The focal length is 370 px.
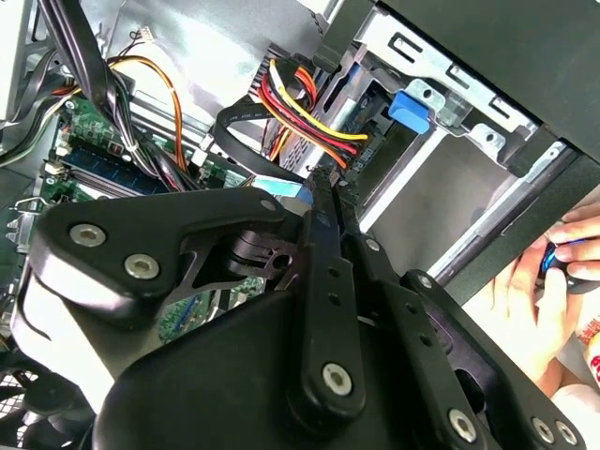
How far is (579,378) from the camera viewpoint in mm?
562

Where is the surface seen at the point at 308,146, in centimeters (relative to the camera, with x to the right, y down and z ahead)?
(0.5, -3.8, 18.7)

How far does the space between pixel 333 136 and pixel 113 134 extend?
211 mm

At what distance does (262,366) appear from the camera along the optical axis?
0.222ft

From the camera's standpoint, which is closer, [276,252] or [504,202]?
[276,252]

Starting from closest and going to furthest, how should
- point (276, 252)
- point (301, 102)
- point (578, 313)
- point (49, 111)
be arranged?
point (276, 252), point (301, 102), point (49, 111), point (578, 313)

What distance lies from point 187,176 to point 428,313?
19.5 cm

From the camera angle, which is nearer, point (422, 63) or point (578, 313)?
point (422, 63)

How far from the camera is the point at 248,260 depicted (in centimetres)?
11.3

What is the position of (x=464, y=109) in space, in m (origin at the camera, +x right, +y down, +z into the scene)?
(0.069, -0.047, 0.153)

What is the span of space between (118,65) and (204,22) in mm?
67

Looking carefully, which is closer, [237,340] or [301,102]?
[237,340]

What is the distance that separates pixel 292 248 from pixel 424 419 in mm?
61

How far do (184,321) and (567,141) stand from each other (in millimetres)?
345

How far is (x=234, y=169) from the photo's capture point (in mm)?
318

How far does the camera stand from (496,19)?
118 mm

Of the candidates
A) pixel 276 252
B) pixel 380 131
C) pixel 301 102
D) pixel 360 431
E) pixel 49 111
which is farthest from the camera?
pixel 49 111

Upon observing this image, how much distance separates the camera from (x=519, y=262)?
380mm

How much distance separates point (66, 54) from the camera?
0.17 metres

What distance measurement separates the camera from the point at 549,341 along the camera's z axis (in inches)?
15.11

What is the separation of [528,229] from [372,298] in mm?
106

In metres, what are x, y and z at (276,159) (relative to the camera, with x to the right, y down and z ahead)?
(-0.015, -0.041, 0.244)

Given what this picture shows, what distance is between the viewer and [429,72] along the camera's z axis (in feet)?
0.43
